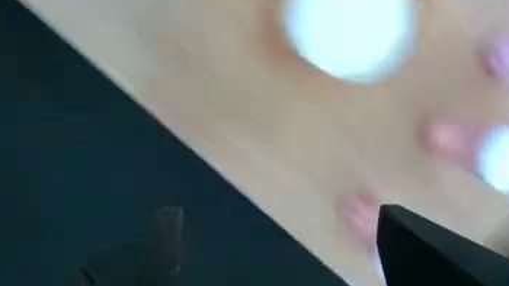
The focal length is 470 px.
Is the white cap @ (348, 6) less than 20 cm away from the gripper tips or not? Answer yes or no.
yes
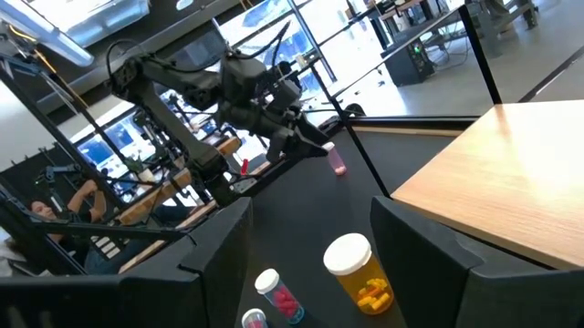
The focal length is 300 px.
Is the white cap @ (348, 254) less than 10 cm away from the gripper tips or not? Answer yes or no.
no
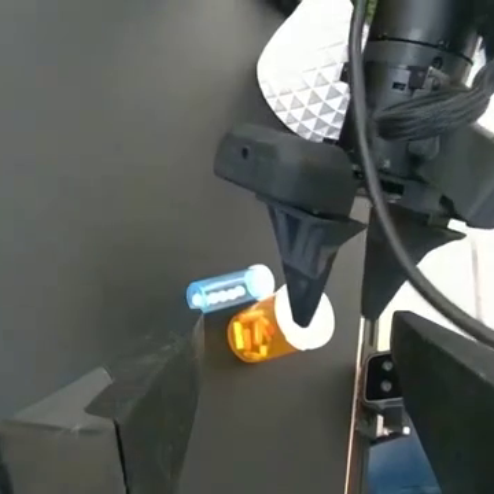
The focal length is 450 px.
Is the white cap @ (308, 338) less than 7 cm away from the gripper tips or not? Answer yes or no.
no
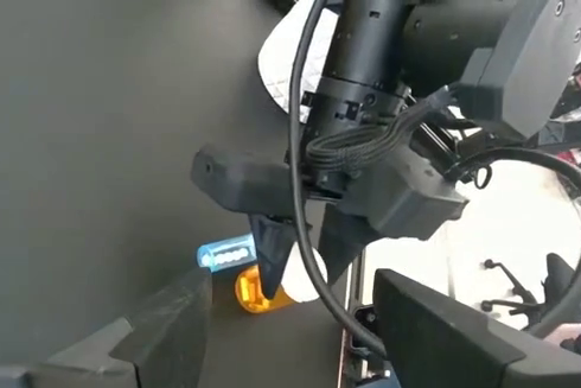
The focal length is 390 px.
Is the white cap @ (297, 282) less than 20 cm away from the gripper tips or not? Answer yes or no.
yes
